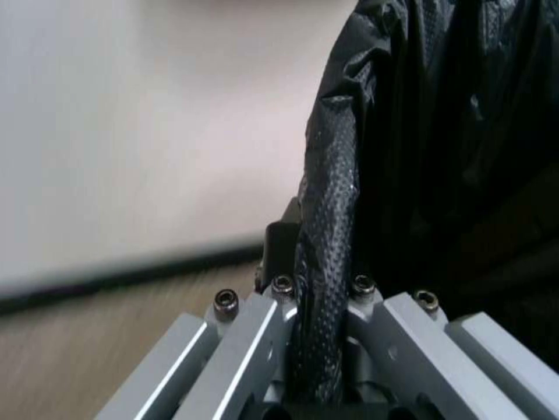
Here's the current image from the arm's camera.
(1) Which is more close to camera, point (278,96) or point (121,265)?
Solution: Closer: point (278,96)
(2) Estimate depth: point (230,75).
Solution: Its depth is about 15.3 inches.
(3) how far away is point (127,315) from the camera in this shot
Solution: Maybe 18.9 inches.
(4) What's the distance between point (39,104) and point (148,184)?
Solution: The distance is about 5.8 inches.
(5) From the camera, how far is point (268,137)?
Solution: 18.1 inches, roughly.
